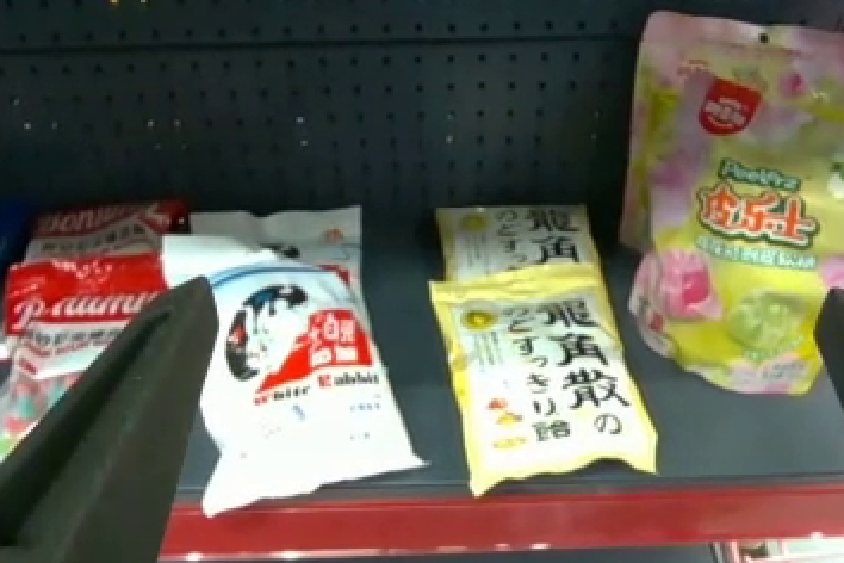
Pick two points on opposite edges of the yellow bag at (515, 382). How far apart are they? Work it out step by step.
Physical size ≈ 11.9 cm
Edge pixels: (456, 395), (622, 361)
Size in the image = √((622 - 456)² + (395 - 361)²) = 169 px
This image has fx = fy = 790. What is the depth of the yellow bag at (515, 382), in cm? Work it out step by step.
Depth = focal length · physical size / size in the image = 790 · 11.9 / 169 = 55.6 cm
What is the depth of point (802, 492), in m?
0.518
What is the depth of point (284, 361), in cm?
51.0
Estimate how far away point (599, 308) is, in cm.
59.1
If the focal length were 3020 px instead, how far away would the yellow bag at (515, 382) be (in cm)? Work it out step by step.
Depth = focal length · physical size / size in the image = 3020 · 11.9 / 169 = 212.7 cm
